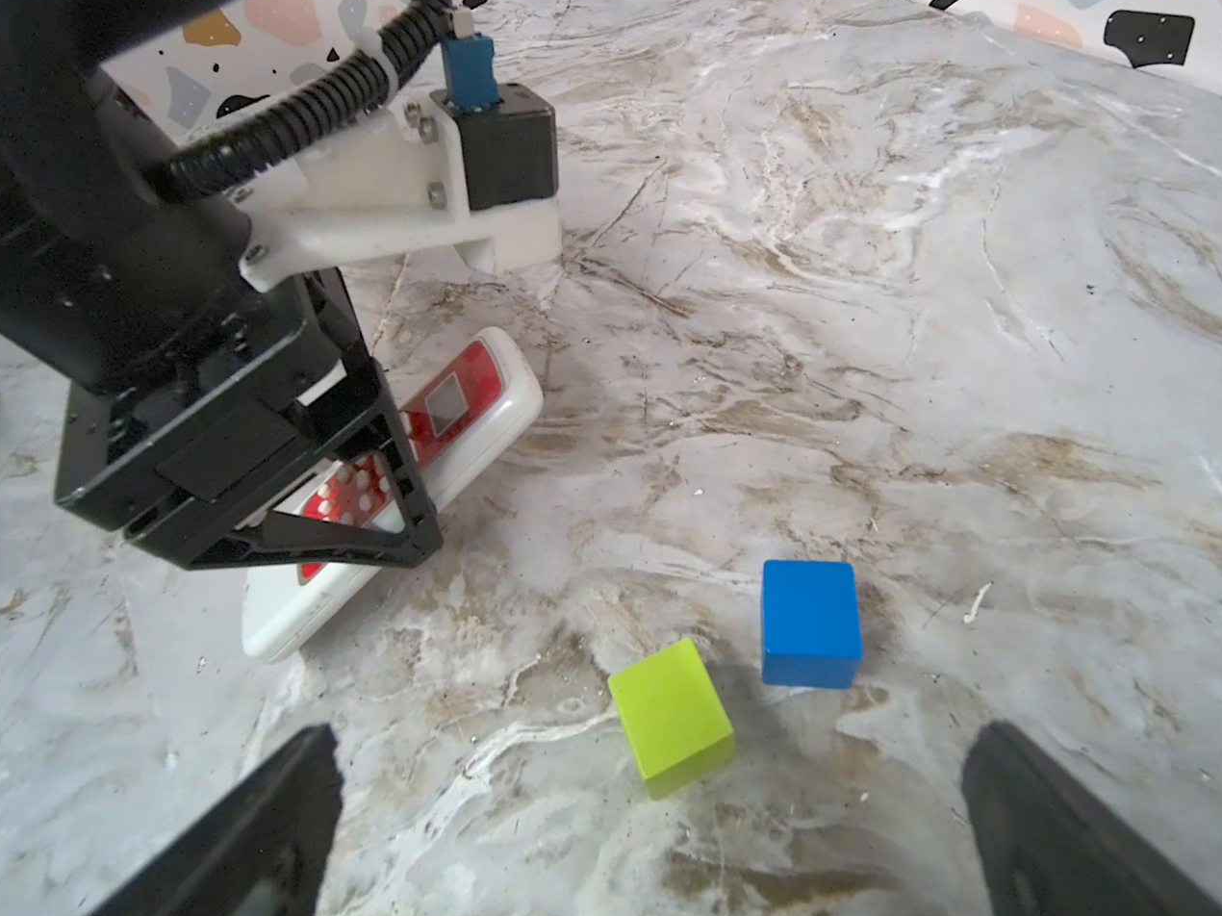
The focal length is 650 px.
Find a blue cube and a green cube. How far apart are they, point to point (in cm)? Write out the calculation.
Blue cube: pixel (808, 621), depth ≈ 20.7 cm
Green cube: pixel (674, 717), depth ≈ 19.4 cm
Difference across the image ≈ 4.9 cm
Depth difference = 20.7 - 19.4 = 1.3 cm
Straight-line distance = sqrt(difference across the image^2 + depth difference^2) = sqrt(4.9^2 + 1.3^2) = 5.1 cm
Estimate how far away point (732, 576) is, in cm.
25.0
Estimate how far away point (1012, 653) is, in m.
0.224
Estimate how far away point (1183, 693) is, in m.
0.213
